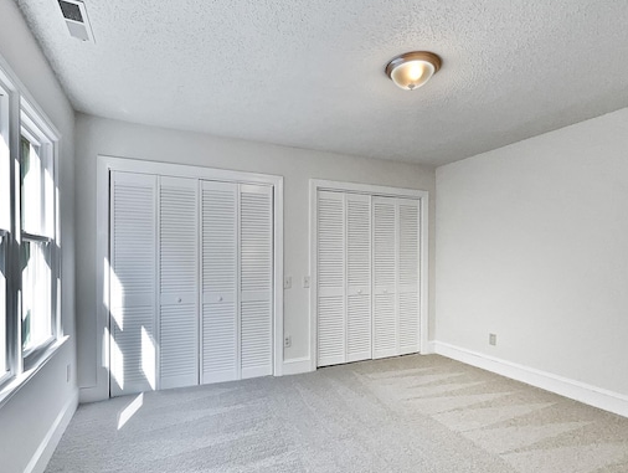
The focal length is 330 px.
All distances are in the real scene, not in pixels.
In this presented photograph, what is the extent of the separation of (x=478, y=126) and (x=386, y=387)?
256 cm

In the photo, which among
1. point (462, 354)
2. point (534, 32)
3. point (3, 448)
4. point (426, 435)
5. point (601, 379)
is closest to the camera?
point (3, 448)

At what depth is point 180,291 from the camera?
308 centimetres

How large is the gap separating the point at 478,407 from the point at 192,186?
3.20 meters

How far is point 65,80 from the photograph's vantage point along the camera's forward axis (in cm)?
235

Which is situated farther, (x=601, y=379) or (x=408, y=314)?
(x=408, y=314)

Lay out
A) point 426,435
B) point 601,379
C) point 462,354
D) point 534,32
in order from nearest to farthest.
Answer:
point 534,32, point 426,435, point 601,379, point 462,354

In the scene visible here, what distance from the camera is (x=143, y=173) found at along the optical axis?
303cm

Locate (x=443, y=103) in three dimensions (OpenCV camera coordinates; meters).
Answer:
(0.99, -1.01, 2.61)

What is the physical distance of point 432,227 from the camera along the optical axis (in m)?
4.37

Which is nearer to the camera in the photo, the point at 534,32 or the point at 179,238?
the point at 534,32

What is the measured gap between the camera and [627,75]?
219cm

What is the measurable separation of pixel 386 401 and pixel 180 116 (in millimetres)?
3020

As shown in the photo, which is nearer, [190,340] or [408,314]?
[190,340]

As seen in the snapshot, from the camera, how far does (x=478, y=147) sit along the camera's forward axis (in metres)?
3.62

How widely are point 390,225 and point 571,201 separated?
1.79 meters

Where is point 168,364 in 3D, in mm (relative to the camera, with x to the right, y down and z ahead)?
(-1366, 1206, 2985)

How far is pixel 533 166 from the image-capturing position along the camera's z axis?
3288mm

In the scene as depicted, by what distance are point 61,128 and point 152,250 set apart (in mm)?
1126

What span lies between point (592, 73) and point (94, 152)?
3744mm

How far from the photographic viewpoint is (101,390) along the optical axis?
275 centimetres

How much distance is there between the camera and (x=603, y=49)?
1.93 meters

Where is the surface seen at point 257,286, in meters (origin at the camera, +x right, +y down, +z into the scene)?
(-0.59, 0.53, 3.40)
